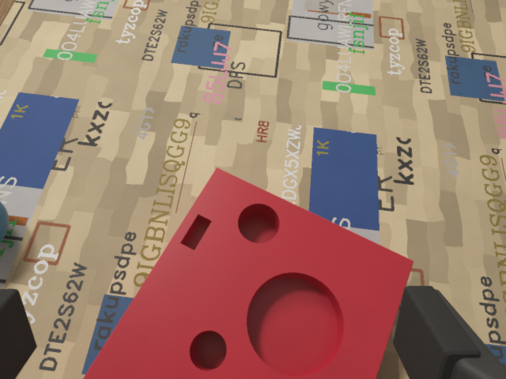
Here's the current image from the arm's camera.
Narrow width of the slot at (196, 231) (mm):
9
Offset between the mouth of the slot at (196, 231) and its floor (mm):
10
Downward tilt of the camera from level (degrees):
65
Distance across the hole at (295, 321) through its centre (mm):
50
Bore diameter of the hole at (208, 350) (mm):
18
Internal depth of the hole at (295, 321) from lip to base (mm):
14
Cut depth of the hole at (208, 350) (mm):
21
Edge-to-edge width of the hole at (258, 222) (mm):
24
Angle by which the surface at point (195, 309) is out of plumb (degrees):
90
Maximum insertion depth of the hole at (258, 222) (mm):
19
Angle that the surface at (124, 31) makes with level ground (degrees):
0
